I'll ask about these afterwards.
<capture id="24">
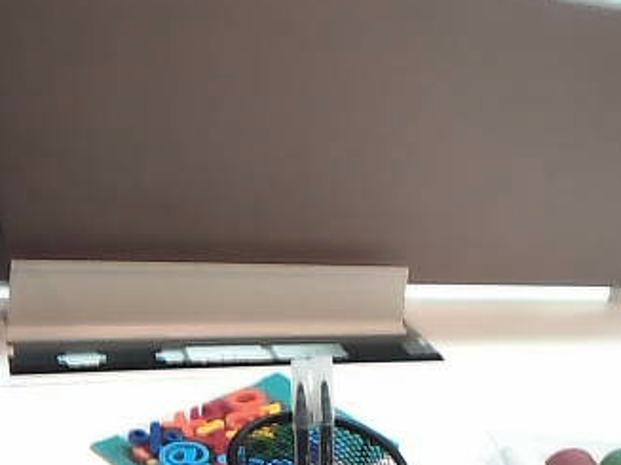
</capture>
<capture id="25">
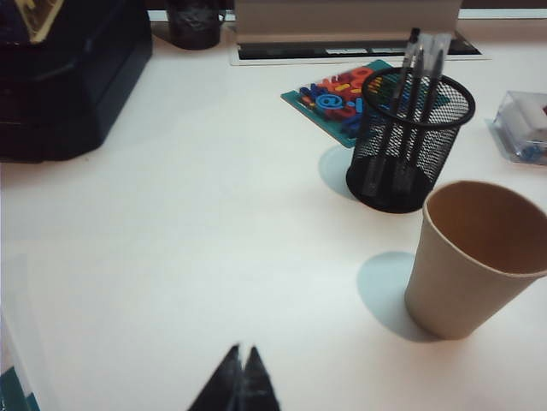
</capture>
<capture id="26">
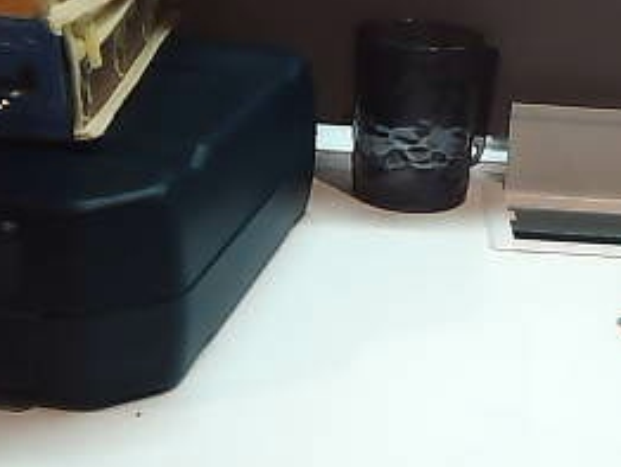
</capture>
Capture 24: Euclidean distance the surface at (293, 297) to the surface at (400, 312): 11.6 cm
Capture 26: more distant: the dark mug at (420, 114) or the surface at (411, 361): The dark mug at (420, 114)
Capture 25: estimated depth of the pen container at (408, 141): 30.3 cm
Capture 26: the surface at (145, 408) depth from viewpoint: 44.1 cm
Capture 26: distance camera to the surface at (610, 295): 55.1 cm
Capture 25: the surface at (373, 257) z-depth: 32.1 cm
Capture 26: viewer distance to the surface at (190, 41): 63.4 cm
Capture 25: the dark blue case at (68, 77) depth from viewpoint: 34.5 cm
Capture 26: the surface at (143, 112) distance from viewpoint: 50.4 cm
